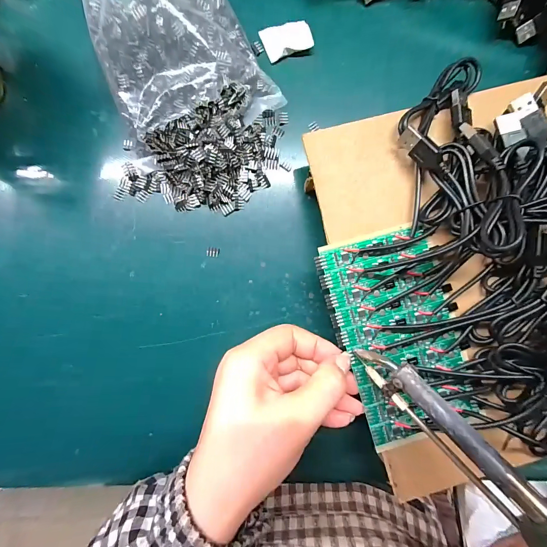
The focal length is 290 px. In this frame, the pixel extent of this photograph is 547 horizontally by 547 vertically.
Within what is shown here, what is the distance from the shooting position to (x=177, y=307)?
9.11 inches

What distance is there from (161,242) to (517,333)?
0.255 meters

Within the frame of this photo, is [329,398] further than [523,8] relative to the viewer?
No

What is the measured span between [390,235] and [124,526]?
0.237 m

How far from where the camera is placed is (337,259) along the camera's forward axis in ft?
0.663

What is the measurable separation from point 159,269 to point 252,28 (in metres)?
0.212

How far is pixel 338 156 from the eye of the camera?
208 mm

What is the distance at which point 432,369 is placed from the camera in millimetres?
201

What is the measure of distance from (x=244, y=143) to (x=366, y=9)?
0.526 ft

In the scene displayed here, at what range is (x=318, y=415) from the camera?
161 millimetres

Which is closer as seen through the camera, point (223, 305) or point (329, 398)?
point (329, 398)

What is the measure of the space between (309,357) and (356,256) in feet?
0.249

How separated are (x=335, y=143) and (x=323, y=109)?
2.66 inches

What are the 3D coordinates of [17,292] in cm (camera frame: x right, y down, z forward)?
(-19.9, 1.5, 22.9)

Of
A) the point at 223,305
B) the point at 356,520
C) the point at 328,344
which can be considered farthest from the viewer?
the point at 356,520

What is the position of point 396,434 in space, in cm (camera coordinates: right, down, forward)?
(8.2, 10.8, 19.6)

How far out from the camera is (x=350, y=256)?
202mm

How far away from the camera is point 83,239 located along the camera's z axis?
0.238m

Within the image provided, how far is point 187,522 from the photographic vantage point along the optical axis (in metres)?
0.145

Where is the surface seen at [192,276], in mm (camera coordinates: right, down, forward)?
(-64, 2, 234)

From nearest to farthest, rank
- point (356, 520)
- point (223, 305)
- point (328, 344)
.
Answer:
point (328, 344)
point (223, 305)
point (356, 520)

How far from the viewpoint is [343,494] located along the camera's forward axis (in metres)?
0.276

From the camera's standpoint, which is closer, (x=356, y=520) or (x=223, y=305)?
(x=223, y=305)
